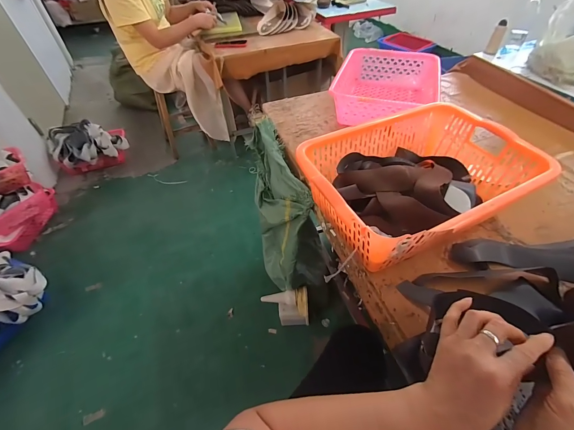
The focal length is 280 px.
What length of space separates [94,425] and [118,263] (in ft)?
2.210

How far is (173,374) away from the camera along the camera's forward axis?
106.5cm

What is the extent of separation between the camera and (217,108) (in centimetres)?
179.3

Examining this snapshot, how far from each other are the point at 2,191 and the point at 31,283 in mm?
593

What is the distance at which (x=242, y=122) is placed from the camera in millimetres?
2249

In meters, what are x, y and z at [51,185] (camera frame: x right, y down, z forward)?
(-1.527, -0.192, 1.878)

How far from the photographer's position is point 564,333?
0.291 meters

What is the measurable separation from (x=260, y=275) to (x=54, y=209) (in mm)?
1286

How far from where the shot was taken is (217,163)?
200.2cm

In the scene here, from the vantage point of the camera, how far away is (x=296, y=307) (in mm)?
1103

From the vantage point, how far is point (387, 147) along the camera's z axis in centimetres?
73.5

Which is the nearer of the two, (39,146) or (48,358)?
(48,358)

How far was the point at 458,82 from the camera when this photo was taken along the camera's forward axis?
3.913ft

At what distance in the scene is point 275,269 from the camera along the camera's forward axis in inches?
47.56

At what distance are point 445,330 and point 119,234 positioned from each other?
1605mm

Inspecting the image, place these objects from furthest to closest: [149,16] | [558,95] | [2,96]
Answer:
[2,96] > [149,16] > [558,95]

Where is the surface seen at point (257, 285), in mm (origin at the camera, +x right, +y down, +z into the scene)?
(-140, 338, 1345)

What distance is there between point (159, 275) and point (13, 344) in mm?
560

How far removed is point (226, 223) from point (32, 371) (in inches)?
39.05

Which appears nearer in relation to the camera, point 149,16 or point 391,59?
point 391,59

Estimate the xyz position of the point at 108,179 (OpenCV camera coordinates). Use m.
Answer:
(-1.157, -0.227, 1.871)

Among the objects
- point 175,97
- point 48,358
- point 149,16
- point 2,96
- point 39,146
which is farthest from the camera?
point 175,97

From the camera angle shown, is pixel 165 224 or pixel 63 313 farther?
pixel 165 224
